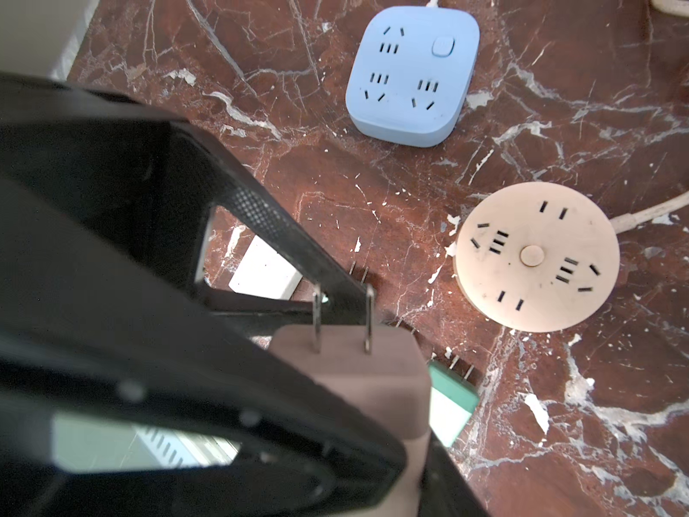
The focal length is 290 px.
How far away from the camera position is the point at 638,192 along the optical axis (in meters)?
0.219

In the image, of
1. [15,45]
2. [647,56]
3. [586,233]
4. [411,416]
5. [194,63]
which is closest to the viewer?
[411,416]

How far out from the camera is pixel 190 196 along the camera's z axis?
80mm

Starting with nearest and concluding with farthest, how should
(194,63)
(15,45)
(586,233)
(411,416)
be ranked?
(411,416) < (586,233) < (194,63) < (15,45)

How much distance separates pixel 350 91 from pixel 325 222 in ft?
0.370

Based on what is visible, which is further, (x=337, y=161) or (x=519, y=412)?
(x=337, y=161)

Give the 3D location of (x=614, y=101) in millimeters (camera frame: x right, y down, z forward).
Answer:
(205, -112, 227)

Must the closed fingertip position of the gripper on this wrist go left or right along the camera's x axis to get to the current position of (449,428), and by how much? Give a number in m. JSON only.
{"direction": "right", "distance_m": 0.082}

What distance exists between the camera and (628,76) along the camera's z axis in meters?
0.225

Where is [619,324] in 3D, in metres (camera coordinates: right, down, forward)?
(0.201, 0.045, 0.216)

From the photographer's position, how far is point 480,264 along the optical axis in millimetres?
220

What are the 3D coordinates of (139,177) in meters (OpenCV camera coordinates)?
(-0.053, -0.020, 0.074)

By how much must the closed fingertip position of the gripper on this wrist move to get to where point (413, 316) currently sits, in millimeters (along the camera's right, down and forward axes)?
(64, -2, 166)

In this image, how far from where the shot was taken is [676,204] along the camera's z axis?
198mm

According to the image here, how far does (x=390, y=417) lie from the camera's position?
0.211ft

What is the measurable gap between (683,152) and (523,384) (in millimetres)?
192

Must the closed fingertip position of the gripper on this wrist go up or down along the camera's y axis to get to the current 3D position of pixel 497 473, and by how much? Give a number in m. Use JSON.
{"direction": "down", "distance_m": 0.108}

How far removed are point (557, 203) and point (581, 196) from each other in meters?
0.015

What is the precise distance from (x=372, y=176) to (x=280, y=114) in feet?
0.414

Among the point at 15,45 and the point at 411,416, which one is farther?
the point at 15,45

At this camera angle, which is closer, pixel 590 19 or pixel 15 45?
pixel 590 19

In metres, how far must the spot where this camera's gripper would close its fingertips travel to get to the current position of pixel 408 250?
0.190

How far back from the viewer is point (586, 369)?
22.0cm

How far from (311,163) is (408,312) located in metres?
0.168

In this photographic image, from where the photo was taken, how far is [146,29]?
38.6 cm

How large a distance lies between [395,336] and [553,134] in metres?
0.249

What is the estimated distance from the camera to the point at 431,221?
261 mm
